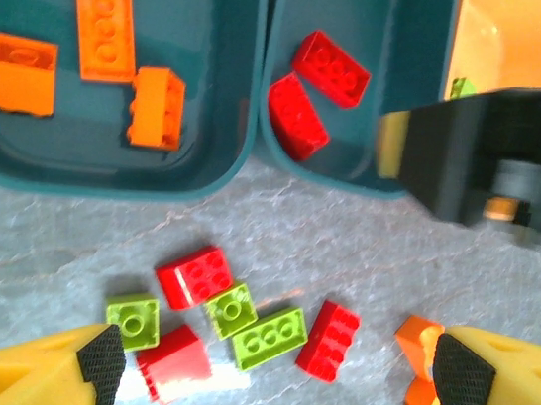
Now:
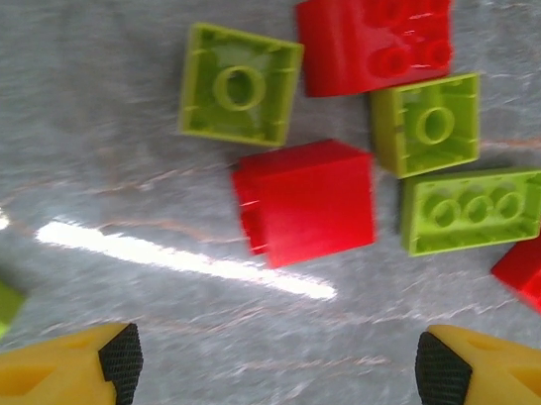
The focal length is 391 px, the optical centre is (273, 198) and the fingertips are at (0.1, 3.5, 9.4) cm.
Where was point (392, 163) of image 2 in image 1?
[216, 333]
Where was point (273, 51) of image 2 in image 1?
[146, 305]
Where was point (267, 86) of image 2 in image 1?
[146, 319]
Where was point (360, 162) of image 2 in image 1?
[196, 344]
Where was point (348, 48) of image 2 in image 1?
[181, 289]
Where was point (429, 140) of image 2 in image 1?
[231, 317]
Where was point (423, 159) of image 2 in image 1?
[230, 327]
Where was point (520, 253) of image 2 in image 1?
[306, 349]
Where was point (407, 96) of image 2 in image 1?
[214, 303]
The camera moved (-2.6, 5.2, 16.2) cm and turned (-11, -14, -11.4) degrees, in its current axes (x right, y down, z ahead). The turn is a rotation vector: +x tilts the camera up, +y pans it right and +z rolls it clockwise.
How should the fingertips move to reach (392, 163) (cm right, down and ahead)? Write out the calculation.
In image 1: (216, 333)
Lens distortion: small
Without the rotation = (216, 333) rotated by (11, 14, 11.4) degrees = (295, 249)
Shift in x = 295 − 392 = -97 px
Pixels from centre = 295 − 273 = 22 px
Depth = (focal length × move right − pixels from centre × move ahead) ÷ shift = (391 × (-2.6) − 22 × 16.2) ÷ (-97) = (-1016.6 − 356.4) ÷ (-97) = -1373 ÷ (-97) = 14.2 cm
Right of the camera = (x − centre x) × depth ÷ focal length = (392 − 273) × 14.2 ÷ 391 = 4.3 cm
Down from the camera = (y − centre y) × depth ÷ focal length = (163 − 198) × 14.2 ÷ 391 = -1.3 cm
From the fingertips = (right, down, depth) − fingertips = (4.3, -1.3, 14.2) − (0.1, 3.5, 9.4) = (4.2, -4.8, 4.8) cm
If I closed now, would that point be between the fingertips? no
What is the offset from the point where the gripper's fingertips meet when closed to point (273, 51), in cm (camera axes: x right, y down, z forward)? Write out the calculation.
In image 1: (146, 305)
Lens distortion: small
Without the rotation = (146, 305) rotated by (11, 14, 11.4) degrees = (238, 208)
Shift in y = 208 − 51 = 157 px
Pixels from centre = 208 − 198 = 10 px
Depth = (focal length × move down − pixels from centre × move ahead) ÷ shift = (391 × 5.2 − 10 × 16.2) ÷ 157 = (2033.2 − 162) ÷ 157 = 1871.2 ÷ 157 = 11.9 cm
Right of the camera = (x − centre x) × depth ÷ focal length = (273 − 273) × 11.9 ÷ 391 = 0.0 cm
Down from the camera = (y − centre y) × depth ÷ focal length = (51 − 198) × 11.9 ÷ 391 = -4.5 cm
From the fingertips = (right, down, depth) − fingertips = (0.0, -4.5, 11.9) − (0.1, 3.5, 9.4) = (-0.1, -8.0, 2.5) cm
If I closed now, would that point be between the fingertips? no
